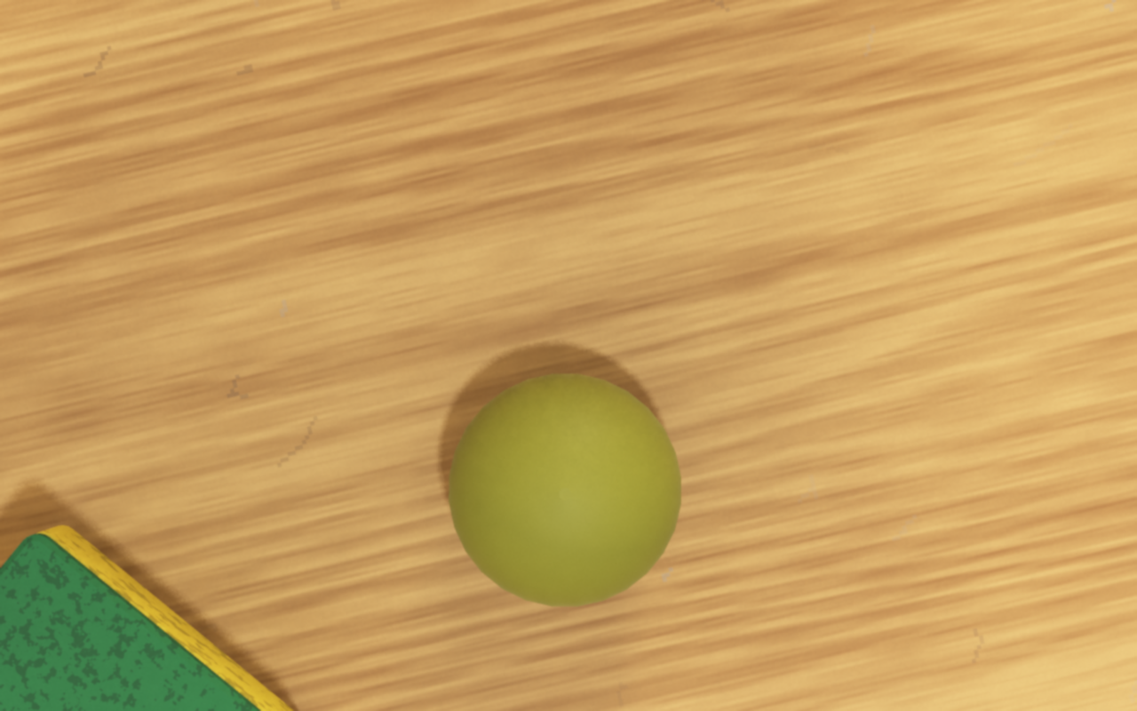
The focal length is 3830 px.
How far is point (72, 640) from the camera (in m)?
0.636
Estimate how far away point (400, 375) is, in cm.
67.2
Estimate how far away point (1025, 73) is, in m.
0.672
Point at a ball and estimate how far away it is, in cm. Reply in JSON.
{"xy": [565, 490], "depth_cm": 63.2}
